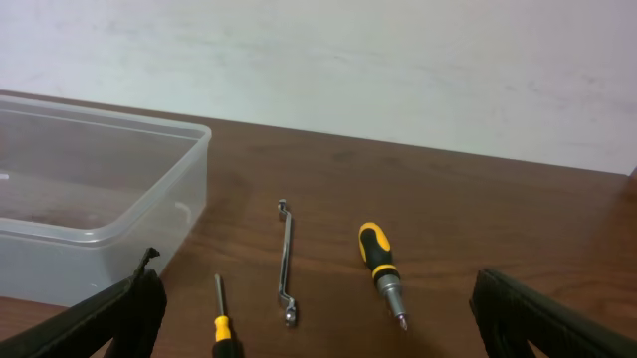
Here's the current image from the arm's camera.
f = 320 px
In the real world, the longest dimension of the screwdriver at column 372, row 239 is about 10.0 cm.
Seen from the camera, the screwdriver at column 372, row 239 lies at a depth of 33.4 cm.
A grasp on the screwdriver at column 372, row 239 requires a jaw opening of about 2.3 cm.
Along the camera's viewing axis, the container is 37.4 cm out.
